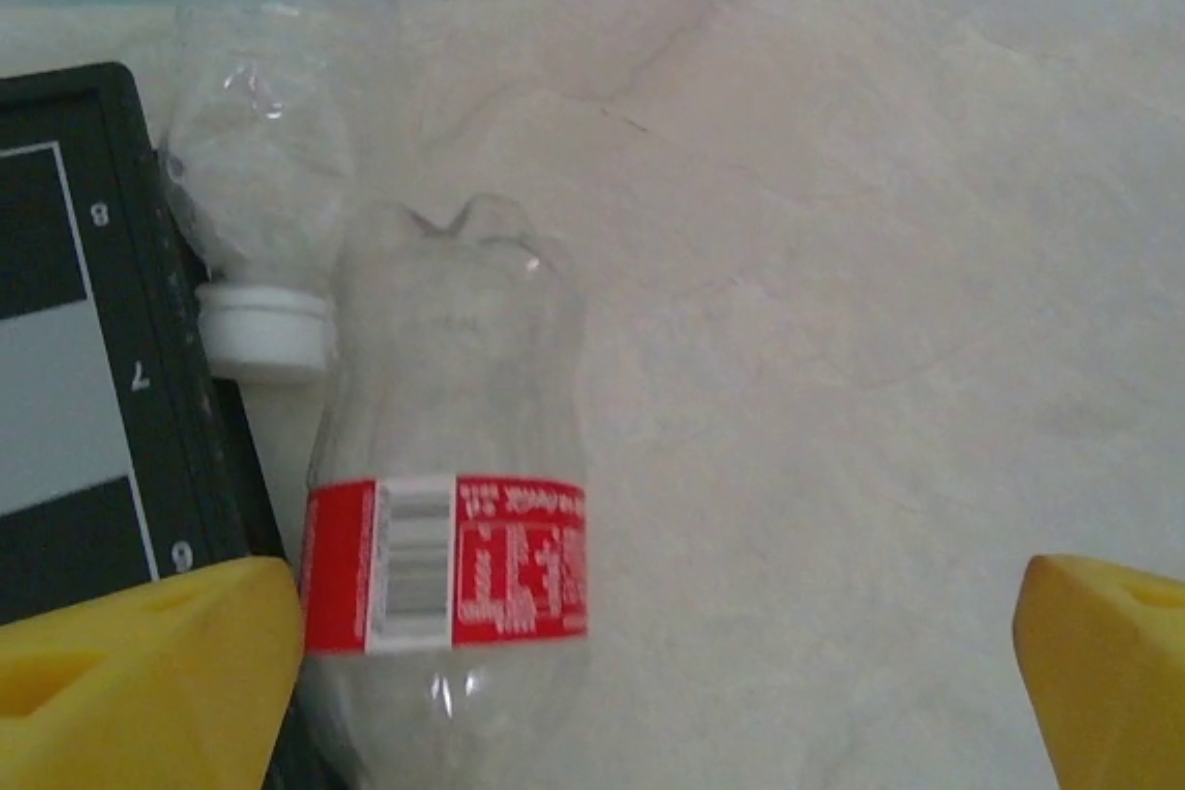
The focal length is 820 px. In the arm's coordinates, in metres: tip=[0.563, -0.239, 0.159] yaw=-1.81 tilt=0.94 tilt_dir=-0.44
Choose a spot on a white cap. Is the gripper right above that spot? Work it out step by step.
White cap: at (268, 334)
Going straight down, the gripper lands at: (555, 640)
Gap right in the picture ≈ -0.067 m
Gap up in the picture ≈ 0.066 m
Picture right, in the arm's axes = (cos(yaw), sin(yaw)) = (cos(-1.81), sin(-1.81)) = (-0.237, -0.972)
Picture up, in the arm's axes = (-sin(yaw), cos(yaw)) = (0.972, -0.237)
Move = gap right × picture right + gap up × picture up = -0.067 × (-0.237, -0.972) + 0.066 × (0.972, -0.237) = (0.080, 0.049) m
New position = tip + move = (0.563, -0.239) + (0.080, 0.049) = (0.643, -0.190) m
Distance to move = √(0.080² + 0.049²) = 0.094 m
Lined up (within 0.02 m)? 0.094 ≥ 0.02, so no
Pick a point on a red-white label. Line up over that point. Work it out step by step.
Red-white label: at (446, 500)
Going straight down, the gripper lands at: (555, 640)
Gap right in the picture ≈ -0.023 m
Gap up in the picture ≈ 0.024 m
Picture right, in the arm's axes = (cos(yaw), sin(yaw)) = (cos(-1.81), sin(-1.81)) = (-0.237, -0.972)
Picture up, in the arm's axes = (-sin(yaw), cos(yaw)) = (0.972, -0.237)
Move = gap right × picture right + gap up × picture up = -0.023 × (-0.237, -0.972) + 0.024 × (0.972, -0.237) = (0.029, 0.017) m
New position = tip + move = (0.563, -0.239) + (0.029, 0.017) = (0.592, -0.222) m
Distance to move = √(0.029² + 0.017²) = 0.034 m
Lined up already (within 0.02 m)? 0.034 ≥ 0.02, so no
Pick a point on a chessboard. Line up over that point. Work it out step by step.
Chessboard: at (71, 395)
Going straight down, the gripper lands at: (555, 640)
Gap right in the picture ≈ -0.100 m
Gap up in the picture ≈ 0.046 m
Picture right, in the arm's axes = (cos(yaw), sin(yaw)) = (cos(-1.81), sin(-1.81)) = (-0.237, -0.972)
Picture up, in the arm's axes = (-sin(yaw), cos(yaw)) = (0.972, -0.237)
Move = gap right × picture right + gap up × picture up = -0.100 × (-0.237, -0.972) + 0.046 × (0.972, -0.237) = (0.068, 0.086) m
New position = tip + move = (0.563, -0.239) + (0.068, 0.086) = (0.631, -0.153) m
Distance to move = √(0.068² + 0.086²) = 0.110 m
Lined up already (within 0.02 m)? 0.110 ≥ 0.02, so no
